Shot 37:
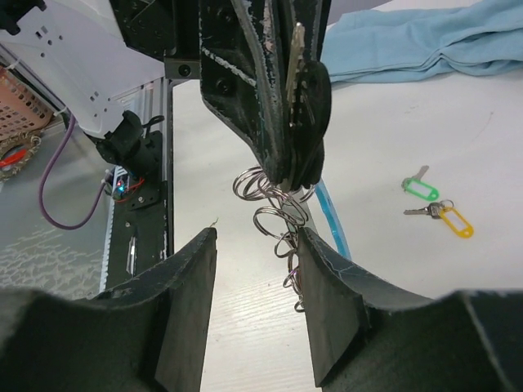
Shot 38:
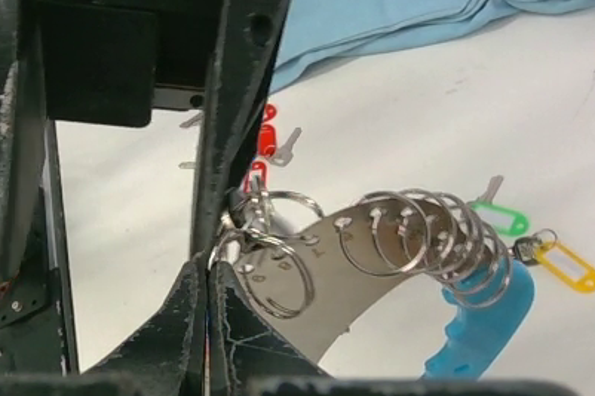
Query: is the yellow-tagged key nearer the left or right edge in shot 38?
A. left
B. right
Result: B.
